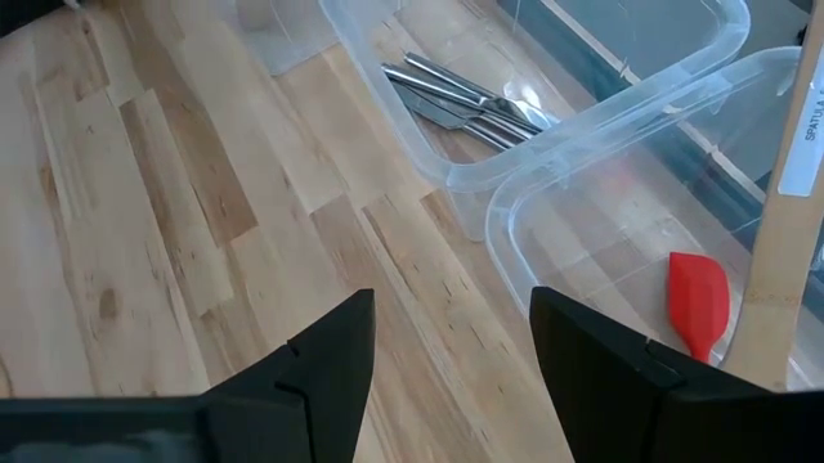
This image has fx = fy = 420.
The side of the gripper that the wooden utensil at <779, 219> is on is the right.
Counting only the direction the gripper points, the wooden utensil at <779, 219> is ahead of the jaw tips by 9.3 centimeters.
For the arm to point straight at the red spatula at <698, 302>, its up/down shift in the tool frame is 9.3 centimeters down.
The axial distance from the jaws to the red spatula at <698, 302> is 15.9 centimeters.
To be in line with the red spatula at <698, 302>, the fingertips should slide 18.6 centimeters to the right.
